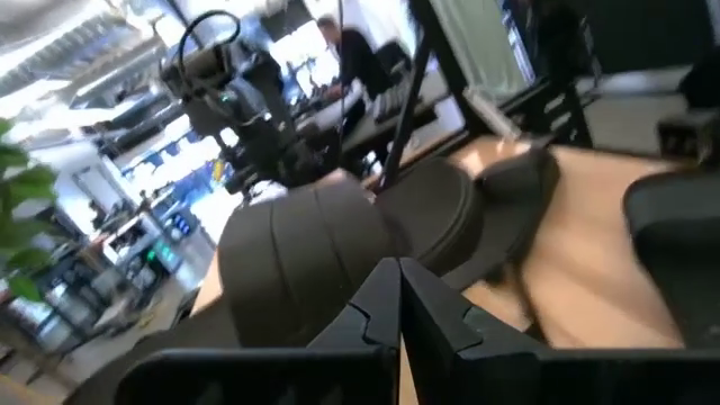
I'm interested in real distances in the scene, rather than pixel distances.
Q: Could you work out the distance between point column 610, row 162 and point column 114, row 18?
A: 5058 millimetres
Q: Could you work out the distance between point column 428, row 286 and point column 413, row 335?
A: 13 millimetres
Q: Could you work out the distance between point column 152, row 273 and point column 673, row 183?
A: 5166 millimetres
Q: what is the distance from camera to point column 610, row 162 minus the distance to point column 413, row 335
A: 375 millimetres
